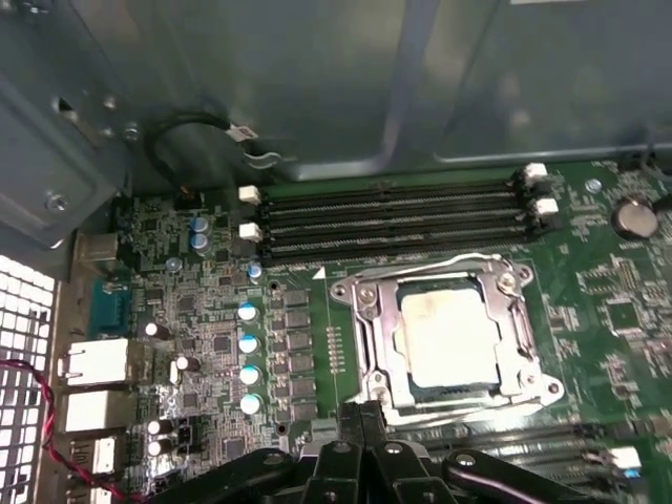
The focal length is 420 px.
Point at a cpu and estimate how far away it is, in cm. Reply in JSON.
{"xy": [453, 334], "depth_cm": 19.4}
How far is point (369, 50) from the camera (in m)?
0.153
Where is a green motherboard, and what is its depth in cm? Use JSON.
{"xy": [620, 306], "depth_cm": 20.8}
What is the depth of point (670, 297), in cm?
21.0
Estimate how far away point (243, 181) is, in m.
0.223
